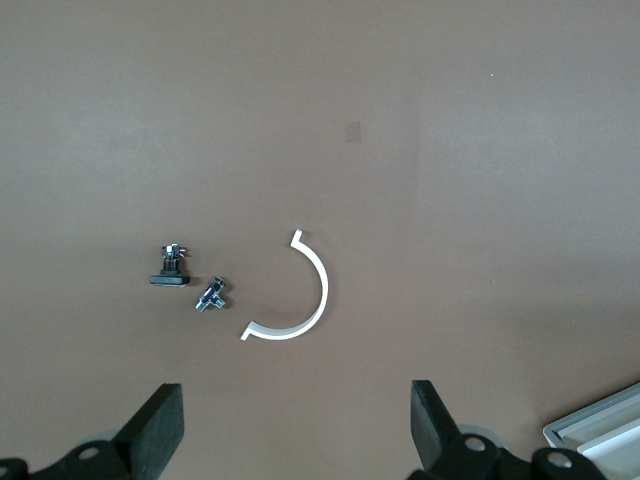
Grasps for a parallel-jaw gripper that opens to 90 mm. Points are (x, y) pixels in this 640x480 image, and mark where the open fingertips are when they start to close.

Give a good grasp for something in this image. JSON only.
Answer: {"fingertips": [[147, 271], [188, 261]]}

